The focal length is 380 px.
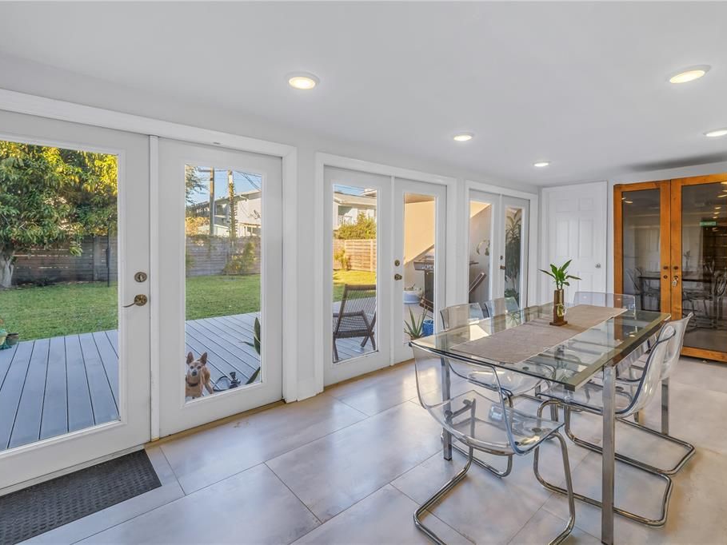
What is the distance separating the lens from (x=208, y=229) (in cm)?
267

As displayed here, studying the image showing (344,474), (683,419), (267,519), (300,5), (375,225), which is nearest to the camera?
(300,5)

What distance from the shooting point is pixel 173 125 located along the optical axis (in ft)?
7.95

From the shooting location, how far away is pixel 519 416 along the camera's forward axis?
6.01 feet

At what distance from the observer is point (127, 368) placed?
2.35 metres

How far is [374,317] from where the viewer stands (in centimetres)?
375

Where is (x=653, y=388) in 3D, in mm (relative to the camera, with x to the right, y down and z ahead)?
(1483, 593, 1879)

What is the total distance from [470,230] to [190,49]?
140 inches

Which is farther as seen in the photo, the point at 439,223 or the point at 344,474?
the point at 439,223

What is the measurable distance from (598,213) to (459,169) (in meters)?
2.14

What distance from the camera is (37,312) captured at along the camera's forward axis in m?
2.10

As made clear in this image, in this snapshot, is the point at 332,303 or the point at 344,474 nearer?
the point at 344,474

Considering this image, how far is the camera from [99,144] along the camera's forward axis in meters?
2.23

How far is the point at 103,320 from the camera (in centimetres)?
230

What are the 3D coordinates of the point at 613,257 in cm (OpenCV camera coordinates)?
(319, -19, 473)

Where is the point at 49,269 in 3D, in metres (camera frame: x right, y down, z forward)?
(-1.69, -0.02, 2.12)

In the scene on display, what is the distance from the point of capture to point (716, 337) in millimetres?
3829

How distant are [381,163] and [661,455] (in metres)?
3.00

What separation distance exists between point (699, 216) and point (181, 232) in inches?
195

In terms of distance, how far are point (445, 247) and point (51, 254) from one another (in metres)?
3.40

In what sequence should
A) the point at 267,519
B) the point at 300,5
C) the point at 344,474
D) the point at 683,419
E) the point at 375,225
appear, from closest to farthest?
the point at 300,5 < the point at 267,519 < the point at 344,474 < the point at 683,419 < the point at 375,225

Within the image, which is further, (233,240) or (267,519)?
(233,240)

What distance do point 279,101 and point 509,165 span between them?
276 centimetres
